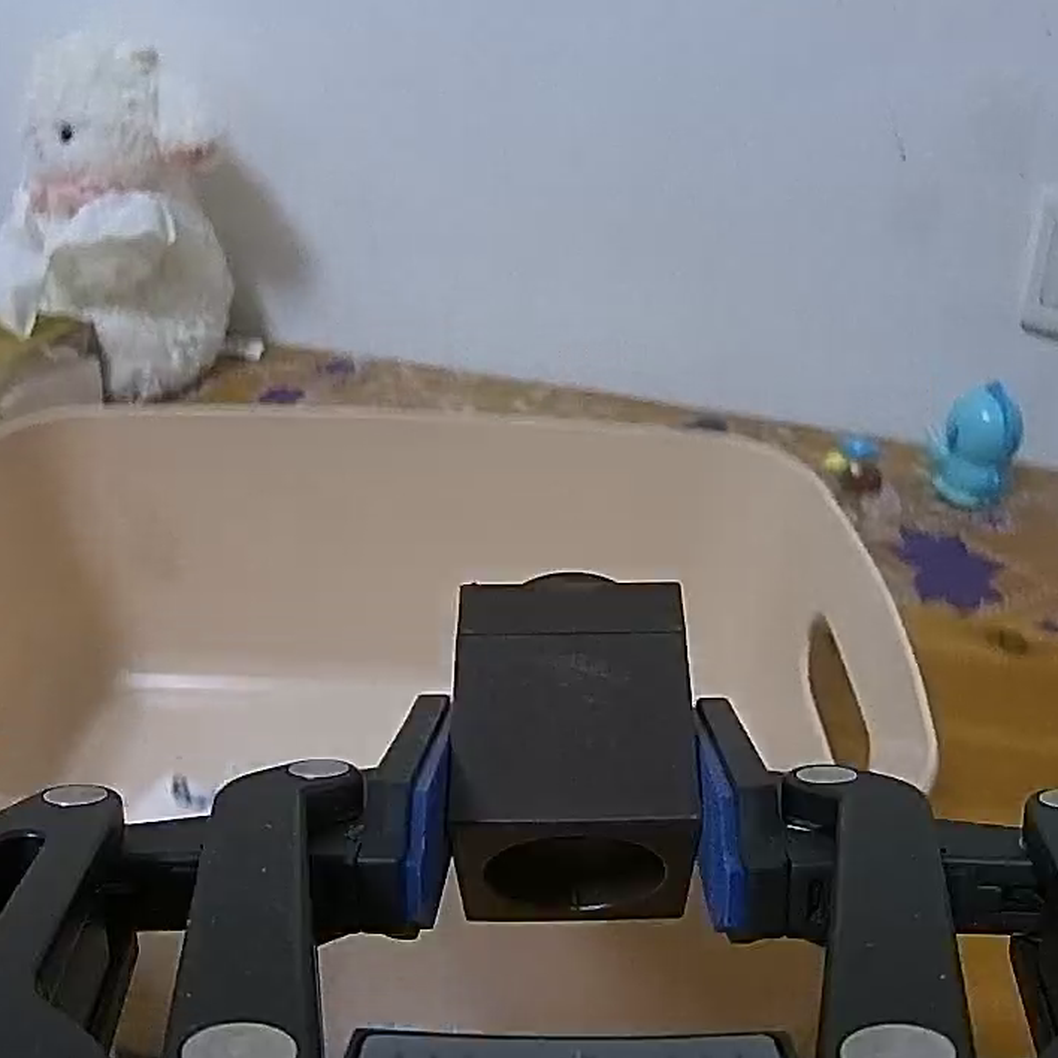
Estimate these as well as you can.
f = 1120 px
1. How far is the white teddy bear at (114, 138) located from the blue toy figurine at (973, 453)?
About 53.7 centimeters.
